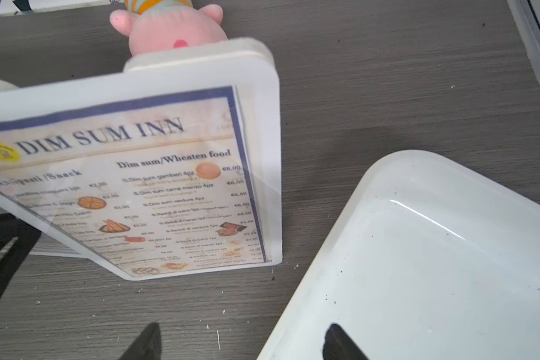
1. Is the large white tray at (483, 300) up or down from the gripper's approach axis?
Down.
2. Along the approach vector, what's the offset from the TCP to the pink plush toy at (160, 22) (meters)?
0.241 meters.
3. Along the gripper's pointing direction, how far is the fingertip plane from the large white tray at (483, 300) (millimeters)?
109 millimeters.
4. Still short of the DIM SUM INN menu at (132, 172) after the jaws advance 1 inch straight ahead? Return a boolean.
True
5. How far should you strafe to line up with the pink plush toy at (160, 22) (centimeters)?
9.4 centimeters left.
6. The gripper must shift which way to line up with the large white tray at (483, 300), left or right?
Right.
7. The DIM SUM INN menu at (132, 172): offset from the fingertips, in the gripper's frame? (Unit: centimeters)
6.3 centimeters left; 3.3 centimeters up; 6.2 centimeters forward.
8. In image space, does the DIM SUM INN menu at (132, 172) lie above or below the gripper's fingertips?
Above.
